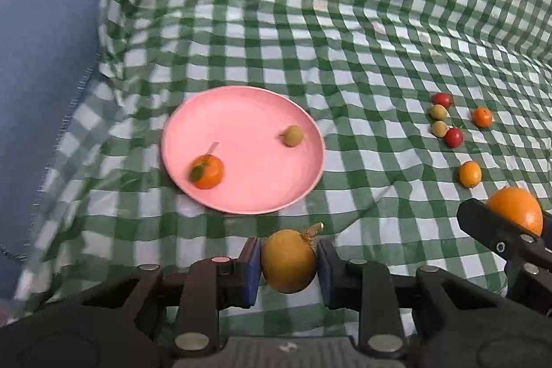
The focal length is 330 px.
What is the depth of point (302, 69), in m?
0.534
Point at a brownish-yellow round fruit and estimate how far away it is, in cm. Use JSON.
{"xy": [288, 257], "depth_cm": 13.1}
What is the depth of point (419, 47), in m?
0.650
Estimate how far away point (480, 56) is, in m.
0.697
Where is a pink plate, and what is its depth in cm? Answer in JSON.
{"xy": [268, 175], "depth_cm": 39.8}
